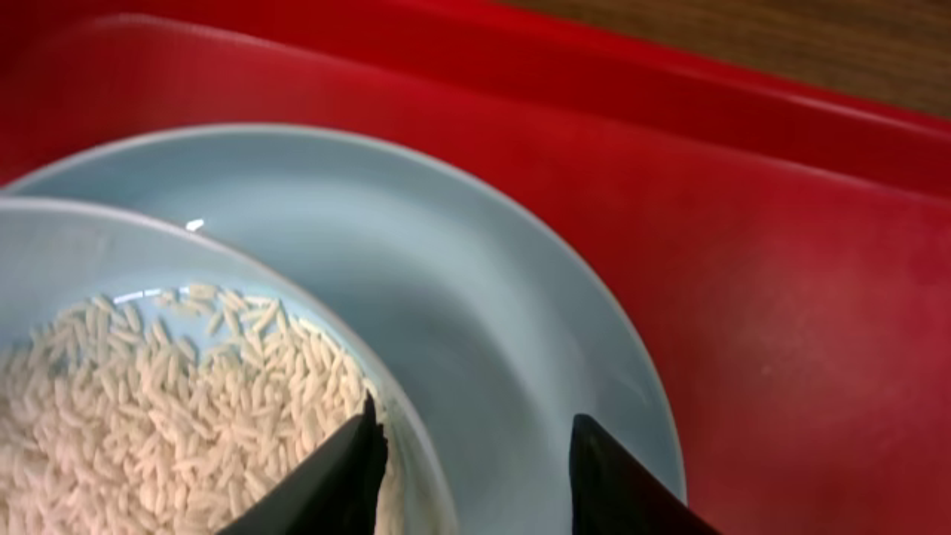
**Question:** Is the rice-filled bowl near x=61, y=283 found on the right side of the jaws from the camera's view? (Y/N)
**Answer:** N.

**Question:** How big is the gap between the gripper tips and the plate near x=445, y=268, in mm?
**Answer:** Estimated at 42mm.

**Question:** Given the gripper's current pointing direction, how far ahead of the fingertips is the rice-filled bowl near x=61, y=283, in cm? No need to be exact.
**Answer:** Roughly 2cm ahead of the tips.

